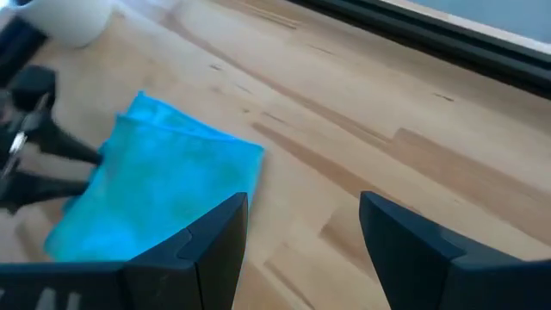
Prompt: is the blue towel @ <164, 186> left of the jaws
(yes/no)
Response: yes

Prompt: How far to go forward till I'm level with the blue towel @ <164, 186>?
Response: about 6.4 inches

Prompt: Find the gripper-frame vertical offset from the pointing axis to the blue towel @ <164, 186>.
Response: down 2.9 inches

